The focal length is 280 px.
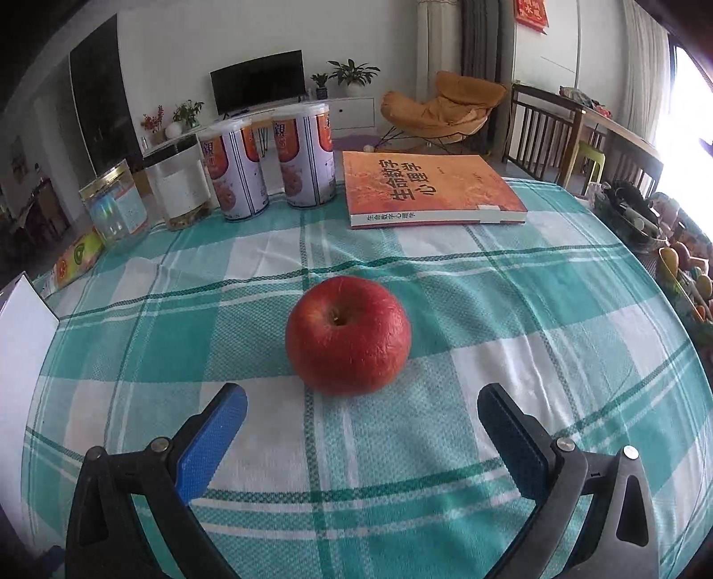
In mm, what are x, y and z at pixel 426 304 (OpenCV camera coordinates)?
(48, -1, 198)

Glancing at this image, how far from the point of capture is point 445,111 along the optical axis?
145.6cm

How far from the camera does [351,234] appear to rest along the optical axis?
0.857ft

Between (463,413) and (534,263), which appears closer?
(463,413)

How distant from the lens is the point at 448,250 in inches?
9.49

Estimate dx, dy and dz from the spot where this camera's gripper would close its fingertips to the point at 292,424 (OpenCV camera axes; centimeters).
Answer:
(-4.1, 3.2, 1.7)

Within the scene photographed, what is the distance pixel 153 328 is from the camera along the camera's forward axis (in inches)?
7.73

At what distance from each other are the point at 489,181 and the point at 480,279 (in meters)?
0.16

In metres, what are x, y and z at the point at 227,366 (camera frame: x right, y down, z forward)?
(-0.093, 0.042, 0.172)

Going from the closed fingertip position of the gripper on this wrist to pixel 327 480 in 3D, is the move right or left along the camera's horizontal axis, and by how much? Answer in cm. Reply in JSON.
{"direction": "left", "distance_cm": 1.9}

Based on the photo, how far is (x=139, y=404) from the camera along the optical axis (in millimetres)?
148

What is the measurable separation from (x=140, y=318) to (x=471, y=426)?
0.29 m

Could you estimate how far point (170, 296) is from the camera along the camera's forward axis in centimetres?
22.1

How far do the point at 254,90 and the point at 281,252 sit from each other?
2.61m

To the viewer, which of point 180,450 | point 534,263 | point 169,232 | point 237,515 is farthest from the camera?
point 169,232

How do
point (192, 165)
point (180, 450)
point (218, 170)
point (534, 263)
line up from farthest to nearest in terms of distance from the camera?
point (192, 165) → point (218, 170) → point (534, 263) → point (180, 450)

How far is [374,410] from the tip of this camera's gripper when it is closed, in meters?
0.03

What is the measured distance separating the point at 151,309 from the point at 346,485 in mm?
234

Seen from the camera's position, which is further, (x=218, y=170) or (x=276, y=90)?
(x=276, y=90)

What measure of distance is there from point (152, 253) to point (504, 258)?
1.333 ft

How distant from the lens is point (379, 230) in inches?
10.37

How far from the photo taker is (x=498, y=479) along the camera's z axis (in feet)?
0.38

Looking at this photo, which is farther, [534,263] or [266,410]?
[534,263]

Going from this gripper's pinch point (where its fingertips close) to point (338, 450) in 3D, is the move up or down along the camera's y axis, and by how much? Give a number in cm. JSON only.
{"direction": "down", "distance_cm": 4.3}

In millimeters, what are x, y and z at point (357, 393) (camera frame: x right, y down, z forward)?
(-2, 44, 133)

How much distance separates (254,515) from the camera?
109 mm

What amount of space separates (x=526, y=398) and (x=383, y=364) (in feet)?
0.33
